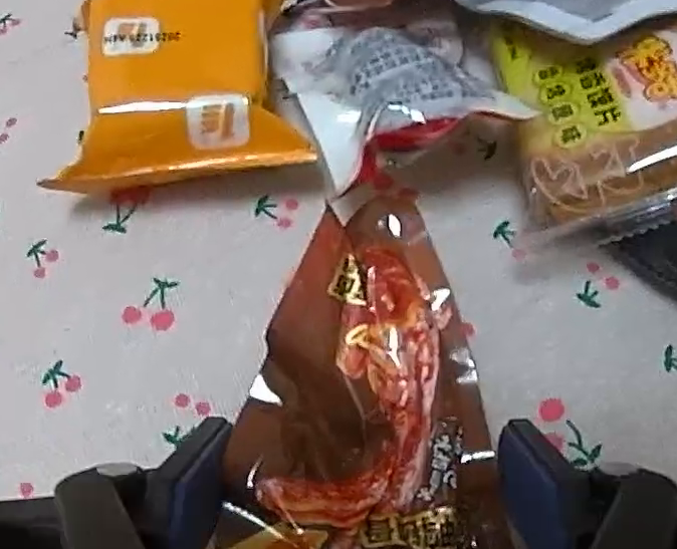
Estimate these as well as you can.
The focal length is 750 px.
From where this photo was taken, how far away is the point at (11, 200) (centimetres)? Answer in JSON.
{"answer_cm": 21}
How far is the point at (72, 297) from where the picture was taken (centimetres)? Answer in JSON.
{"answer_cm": 19}
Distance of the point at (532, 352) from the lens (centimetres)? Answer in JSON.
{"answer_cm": 18}
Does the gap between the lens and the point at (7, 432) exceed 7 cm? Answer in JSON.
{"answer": true}
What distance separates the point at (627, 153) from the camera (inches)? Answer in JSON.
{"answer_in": 6}
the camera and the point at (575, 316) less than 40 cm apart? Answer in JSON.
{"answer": true}
